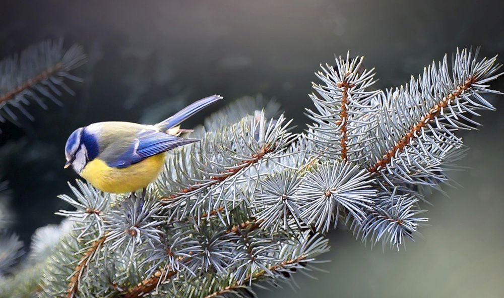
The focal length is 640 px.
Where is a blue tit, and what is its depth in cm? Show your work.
Position in the image: (126, 150)
Endpoints: (64, 166), (220, 98)
Span in the image = √((220 − 64)² + (166 − 98)²) = 170 px
Physical span ≈ 11.0 cm
Depth = focal length × physical span / span in the image = 640 × 11.0 / 170 = 41.4 cm
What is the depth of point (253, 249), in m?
0.354
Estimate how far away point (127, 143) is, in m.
0.416
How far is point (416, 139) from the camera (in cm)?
33.6
